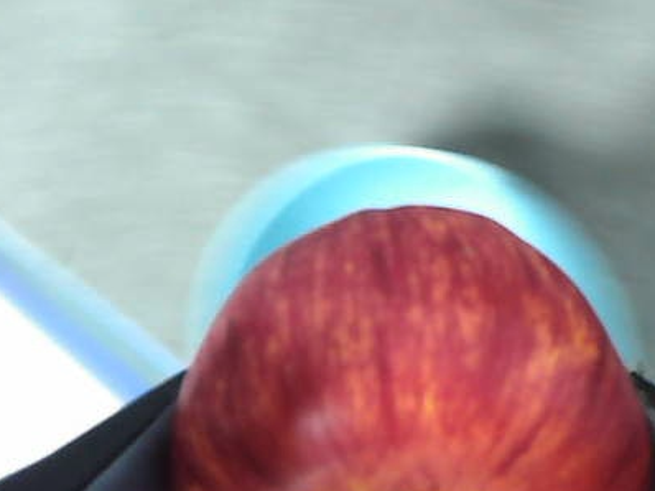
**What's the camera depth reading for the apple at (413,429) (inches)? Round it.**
About 3 inches.

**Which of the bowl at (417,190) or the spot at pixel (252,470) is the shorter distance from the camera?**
The spot at pixel (252,470).

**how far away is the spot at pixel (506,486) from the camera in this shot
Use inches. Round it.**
About 3 inches.

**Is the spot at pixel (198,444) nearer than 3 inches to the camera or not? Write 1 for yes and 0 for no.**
0

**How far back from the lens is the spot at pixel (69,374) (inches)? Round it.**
About 13 inches.

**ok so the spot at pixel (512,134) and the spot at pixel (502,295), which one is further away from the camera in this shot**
The spot at pixel (512,134).

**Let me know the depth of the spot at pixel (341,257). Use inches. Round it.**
About 4 inches.

